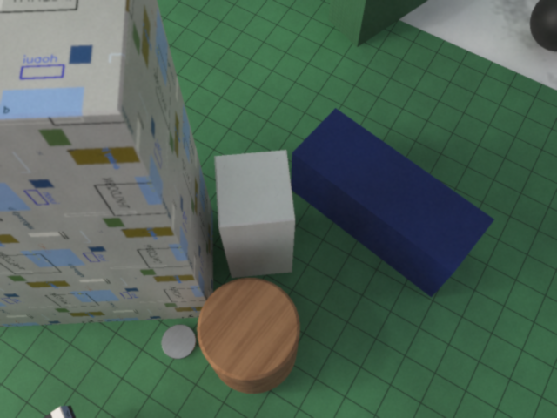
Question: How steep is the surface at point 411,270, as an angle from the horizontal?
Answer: ~90 deg

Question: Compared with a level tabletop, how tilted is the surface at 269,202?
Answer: ~0 deg

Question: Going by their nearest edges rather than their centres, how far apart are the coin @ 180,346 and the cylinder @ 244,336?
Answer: ~0.9cm

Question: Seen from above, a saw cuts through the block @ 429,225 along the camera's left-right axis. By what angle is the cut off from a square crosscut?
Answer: ~49 deg

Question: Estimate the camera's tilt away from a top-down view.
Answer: ~24 deg

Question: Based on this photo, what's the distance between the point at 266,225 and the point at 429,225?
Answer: ~9.2cm

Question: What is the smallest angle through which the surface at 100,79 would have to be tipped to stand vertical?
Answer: ~90 deg

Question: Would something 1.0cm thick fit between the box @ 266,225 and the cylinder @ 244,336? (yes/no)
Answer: yes

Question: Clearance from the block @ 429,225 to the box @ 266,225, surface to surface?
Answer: ~1.5cm

